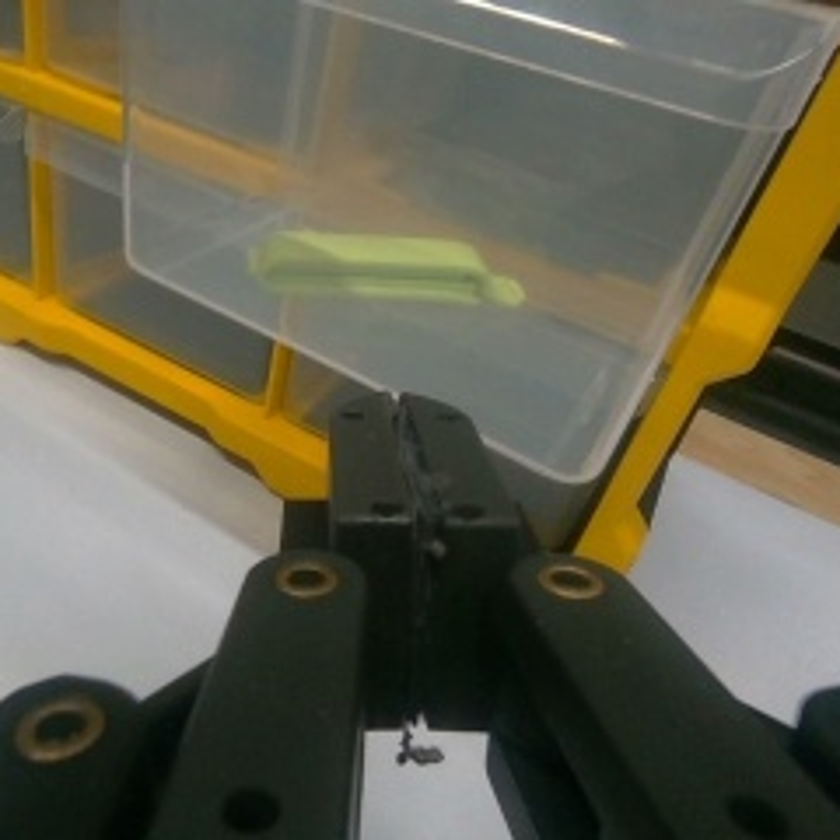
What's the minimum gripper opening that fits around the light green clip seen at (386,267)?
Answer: Roughly 12 millimetres.
